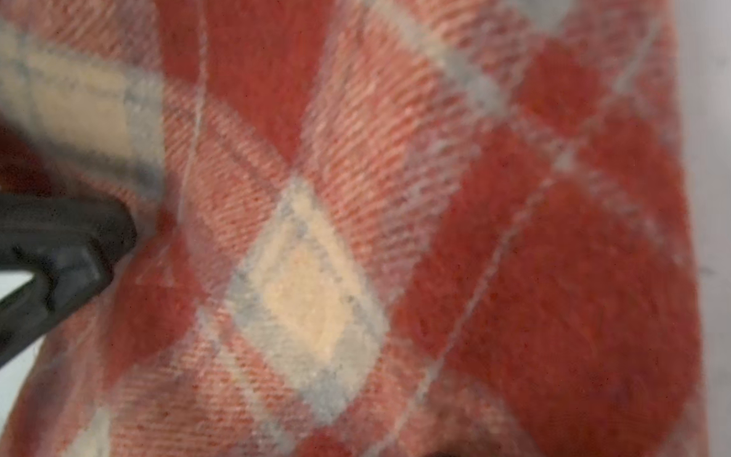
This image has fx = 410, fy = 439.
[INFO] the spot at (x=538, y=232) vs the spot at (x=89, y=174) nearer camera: spot at (x=538, y=232)
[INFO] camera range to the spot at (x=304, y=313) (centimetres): 10.1
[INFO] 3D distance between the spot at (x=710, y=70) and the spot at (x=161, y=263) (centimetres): 14.2
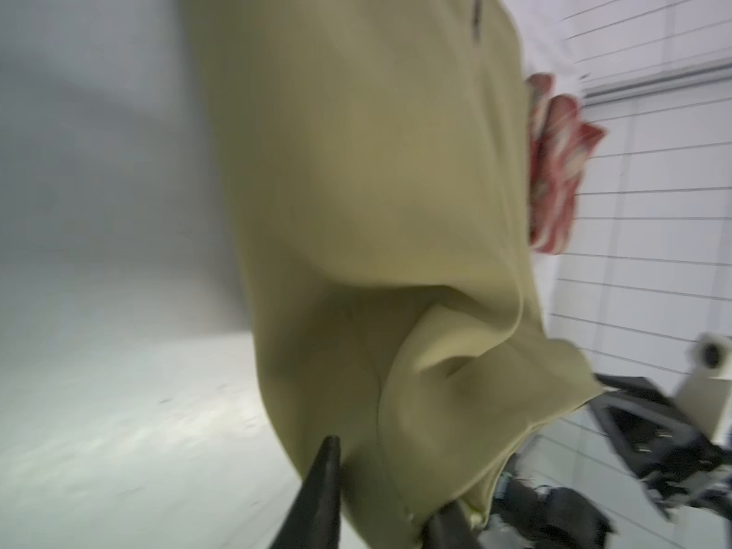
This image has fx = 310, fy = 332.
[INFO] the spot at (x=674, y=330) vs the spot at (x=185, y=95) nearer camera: spot at (x=185, y=95)
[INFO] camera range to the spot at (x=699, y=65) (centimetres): 58.8
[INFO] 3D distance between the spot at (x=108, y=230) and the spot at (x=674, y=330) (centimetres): 88.5
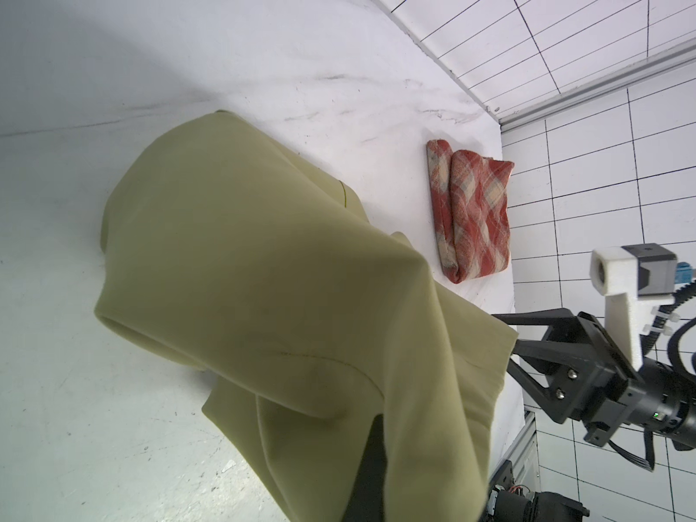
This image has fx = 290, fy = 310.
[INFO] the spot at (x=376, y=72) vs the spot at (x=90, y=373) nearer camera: spot at (x=90, y=373)
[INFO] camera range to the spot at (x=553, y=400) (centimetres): 22.3
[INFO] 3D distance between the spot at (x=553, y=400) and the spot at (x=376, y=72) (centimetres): 40.3
